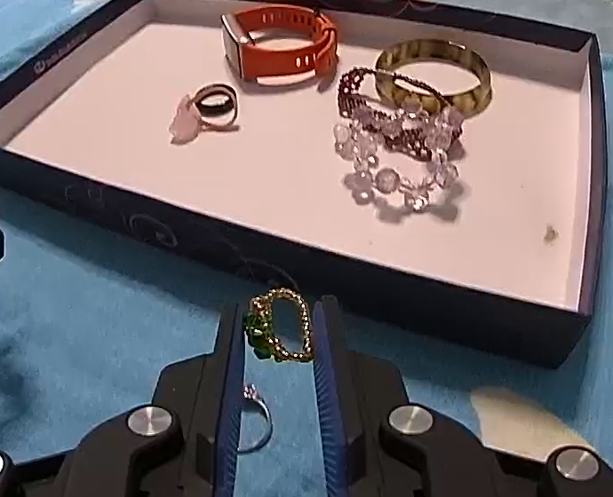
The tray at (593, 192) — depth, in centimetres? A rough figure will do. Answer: 19cm
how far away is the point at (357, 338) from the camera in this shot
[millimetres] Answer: 182mm
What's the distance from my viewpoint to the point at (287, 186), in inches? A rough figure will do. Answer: 9in
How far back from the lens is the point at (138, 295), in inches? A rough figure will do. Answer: 8in
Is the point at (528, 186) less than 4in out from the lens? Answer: no
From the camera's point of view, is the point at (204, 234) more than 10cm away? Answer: yes
